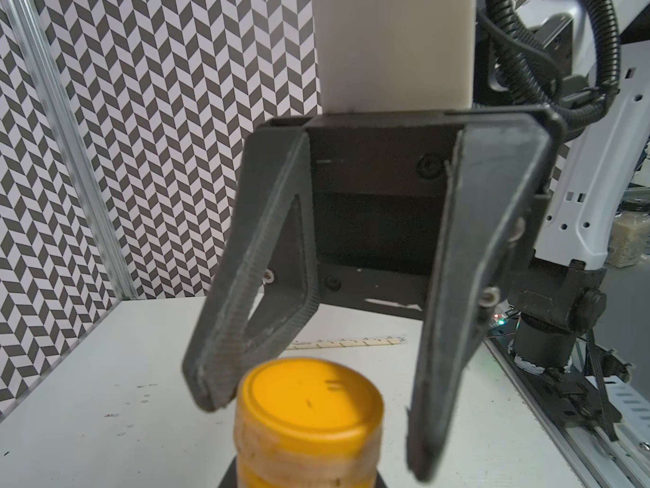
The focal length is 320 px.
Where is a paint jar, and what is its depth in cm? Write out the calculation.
Location: (309, 410)
Edges: (237, 451), (379, 451)
Apparent span = 379 - 237 = 142 px
True span ≈ 3.0 cm
Distance = focal length · true span / apparent span = 320 · 3.0 / 142 = 6.8 cm
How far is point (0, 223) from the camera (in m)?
0.472
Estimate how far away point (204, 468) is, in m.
0.351
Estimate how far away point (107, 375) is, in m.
0.505
